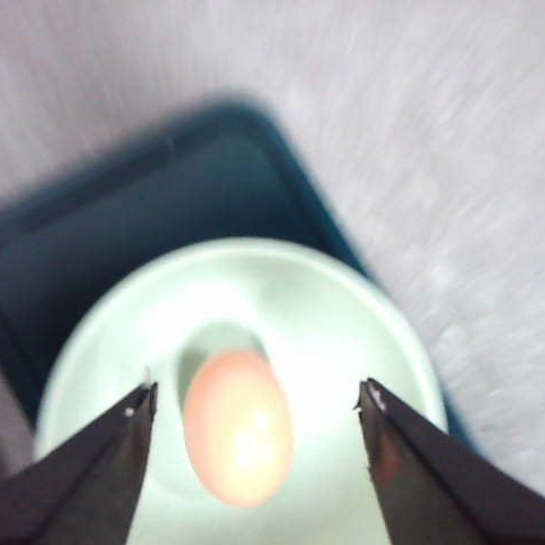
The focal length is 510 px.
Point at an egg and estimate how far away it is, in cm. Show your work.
Pixel: (237, 420)
Endpoints: (232, 349), (243, 506)
Apparent size = √((243 - 232)² + (506 - 349)²) = 157 px
True size ≈ 6.2 cm
Depth = focal length × true size / apparent size = 510 × 6.2 / 157 = 20.1 cm
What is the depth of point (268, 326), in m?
0.23
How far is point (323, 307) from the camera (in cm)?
21.0
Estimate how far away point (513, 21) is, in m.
0.30
